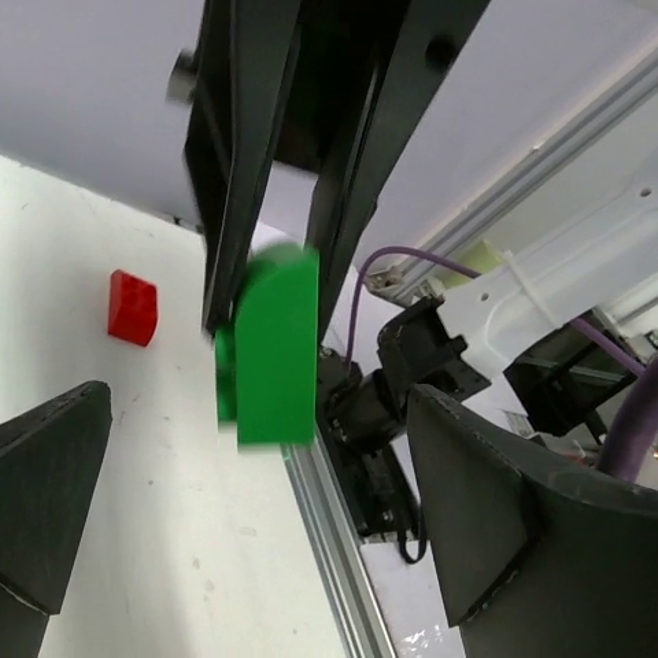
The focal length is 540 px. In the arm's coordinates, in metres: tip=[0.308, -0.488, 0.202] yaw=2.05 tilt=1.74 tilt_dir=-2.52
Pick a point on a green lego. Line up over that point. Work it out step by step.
Green lego: at (267, 352)
Going straight down, the gripper lands at: (255, 394)
Gap right in the image ≈ -0.010 m (measured in the arm's xy plane; from this camera angle, the point appears right of the landing spot)
Gap up in the image ≈ -0.007 m (measured in the arm's xy plane; from this camera angle, the point appears above the landing spot)
Image right, in the arm's axes = (cos(yaw), sin(yaw)) = (cos(2.05), sin(2.05)) = (-0.461, 0.887)
Image up, in the arm's axes = (-sin(yaw), cos(yaw)) = (-0.887, -0.461)
Move = gap right × image right + gap up × image up = -0.010 × (-0.461, 0.887) + (-0.007) × (-0.887, -0.461) = (0.011, -0.006) m
Target = tip + move = (0.308, -0.488) + (0.011, -0.006) = (0.319, -0.494) m
Length of the move = √(0.011² + (-0.006)²) = 0.013 m
Already lined up (within 0.02 m)? 0.013 < 0.02, so yes
